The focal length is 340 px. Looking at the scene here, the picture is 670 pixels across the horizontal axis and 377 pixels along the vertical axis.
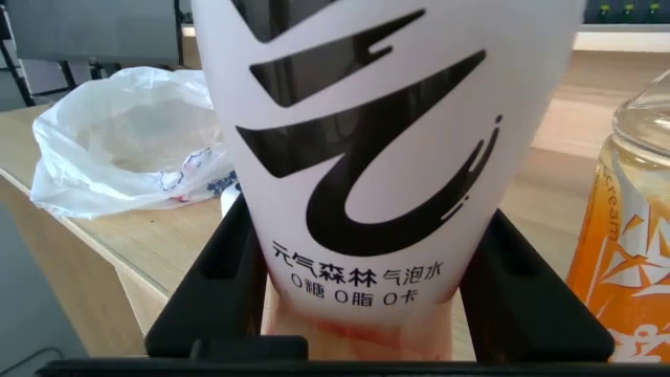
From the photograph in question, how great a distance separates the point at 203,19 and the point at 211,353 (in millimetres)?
57

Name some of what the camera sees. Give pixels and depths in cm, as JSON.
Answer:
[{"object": "bottle", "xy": [378, 157], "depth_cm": 5.8}]

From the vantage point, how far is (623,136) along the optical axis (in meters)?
0.15

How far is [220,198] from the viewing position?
436 millimetres

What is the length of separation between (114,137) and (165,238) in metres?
0.27

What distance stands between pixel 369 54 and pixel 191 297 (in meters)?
0.06

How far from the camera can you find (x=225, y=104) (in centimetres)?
6.3

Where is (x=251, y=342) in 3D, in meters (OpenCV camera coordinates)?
(-0.015, 0.028, 0.063)

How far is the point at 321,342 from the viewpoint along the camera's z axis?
3.65 inches

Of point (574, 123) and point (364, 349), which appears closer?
point (364, 349)

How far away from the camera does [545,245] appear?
13.04 inches

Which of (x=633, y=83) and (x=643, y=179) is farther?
(x=633, y=83)

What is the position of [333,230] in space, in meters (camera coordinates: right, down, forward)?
(0.000, 0.008, 0.069)

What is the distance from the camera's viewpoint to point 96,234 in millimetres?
384

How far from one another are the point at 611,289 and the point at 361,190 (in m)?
0.16

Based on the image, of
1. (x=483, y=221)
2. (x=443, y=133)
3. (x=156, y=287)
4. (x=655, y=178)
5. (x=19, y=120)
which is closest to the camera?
(x=443, y=133)

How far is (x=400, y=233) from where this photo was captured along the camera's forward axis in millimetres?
68

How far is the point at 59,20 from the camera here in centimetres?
87.4
